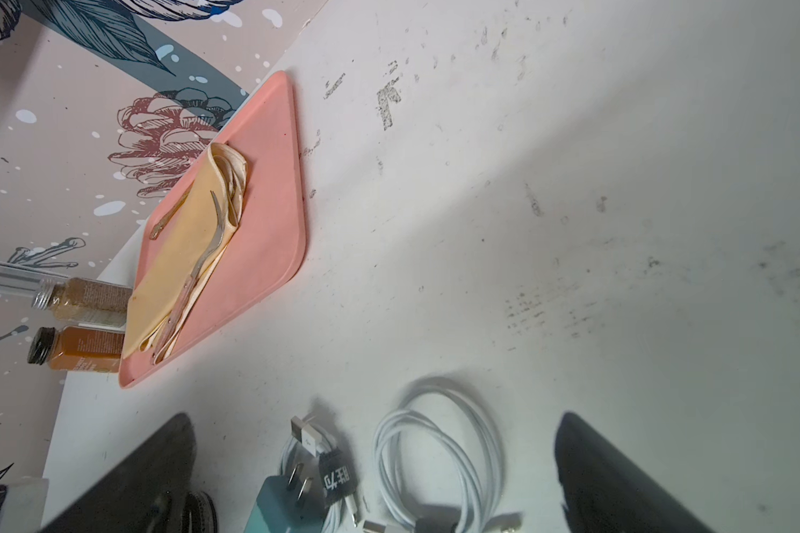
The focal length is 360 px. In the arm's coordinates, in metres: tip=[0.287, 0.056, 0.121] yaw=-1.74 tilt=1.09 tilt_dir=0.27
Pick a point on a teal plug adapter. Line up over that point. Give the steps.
Teal plug adapter: at (286, 519)
Where the gripper would land: (527, 428)
Error right in the picture ~ -0.135 m
Error up in the picture ~ -0.044 m
Picture right, in the arm's axes = (cos(yaw), sin(yaw)) = (cos(-1.74), sin(-1.74)) = (-0.168, -0.986)
Picture up, in the arm's axes = (-sin(yaw), cos(yaw)) = (0.986, -0.168)
Move = error right * picture right + error up * picture up = -0.135 * (-0.168, -0.986) + (-0.044) * (0.986, -0.168) = (-0.021, 0.141) m
Goal = tip + move = (0.287, 0.056) + (-0.021, 0.141) = (0.266, 0.197) m
Distance to move = sqrt((-0.021)**2 + 0.141**2) = 0.143 m
Lined up already (within 0.02 m)? 0.143 >= 0.02, so no
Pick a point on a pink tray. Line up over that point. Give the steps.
Pink tray: at (261, 260)
Where the gripper would land: (527, 428)
Error right in the picture ~ -0.235 m
Error up in the picture ~ 0.137 m
Picture right, in the arm's axes = (cos(yaw), sin(yaw)) = (cos(-1.74), sin(-1.74)) = (-0.168, -0.986)
Picture up, in the arm's axes = (-sin(yaw), cos(yaw)) = (0.986, -0.168)
Move = error right * picture right + error up * picture up = -0.235 * (-0.168, -0.986) + 0.137 * (0.986, -0.168) = (0.175, 0.209) m
Goal = tip + move = (0.287, 0.056) + (0.175, 0.209) = (0.462, 0.265) m
Distance to move = sqrt(0.175**2 + 0.209**2) = 0.273 m
Lined up already (within 0.02 m)? 0.273 >= 0.02, so no
